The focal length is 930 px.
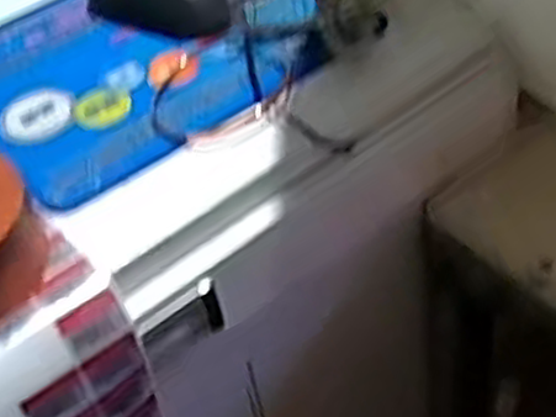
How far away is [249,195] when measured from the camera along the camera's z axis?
54.3cm

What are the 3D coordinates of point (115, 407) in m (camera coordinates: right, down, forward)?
(-0.090, 0.111, 0.517)

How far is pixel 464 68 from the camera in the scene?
0.631 m

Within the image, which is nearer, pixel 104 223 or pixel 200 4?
pixel 104 223

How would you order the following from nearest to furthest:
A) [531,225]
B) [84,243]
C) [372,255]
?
[84,243], [531,225], [372,255]

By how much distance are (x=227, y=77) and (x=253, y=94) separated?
0.083 feet

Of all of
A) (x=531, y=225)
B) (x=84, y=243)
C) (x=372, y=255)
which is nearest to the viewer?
(x=84, y=243)

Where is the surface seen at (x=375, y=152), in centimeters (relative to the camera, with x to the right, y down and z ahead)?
(6.8, -3.9, 65.2)

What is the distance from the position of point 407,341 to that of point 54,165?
0.344 metres

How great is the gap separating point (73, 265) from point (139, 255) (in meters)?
0.035

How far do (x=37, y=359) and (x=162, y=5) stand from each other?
0.922 feet

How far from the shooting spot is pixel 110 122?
0.587 meters

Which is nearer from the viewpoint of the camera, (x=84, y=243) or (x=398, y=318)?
(x=84, y=243)

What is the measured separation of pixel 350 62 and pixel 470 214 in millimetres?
135

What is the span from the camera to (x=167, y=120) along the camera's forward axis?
58.1 centimetres

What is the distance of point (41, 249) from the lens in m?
0.511

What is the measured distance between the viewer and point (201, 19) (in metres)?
0.641

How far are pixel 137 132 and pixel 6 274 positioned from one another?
0.129m

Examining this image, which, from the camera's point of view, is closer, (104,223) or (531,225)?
(104,223)

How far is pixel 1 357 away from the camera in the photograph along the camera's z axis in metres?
0.469

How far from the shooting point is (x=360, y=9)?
58.4 centimetres

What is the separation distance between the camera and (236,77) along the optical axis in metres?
0.598

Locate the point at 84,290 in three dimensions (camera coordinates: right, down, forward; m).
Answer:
(-0.101, 0.043, 0.490)
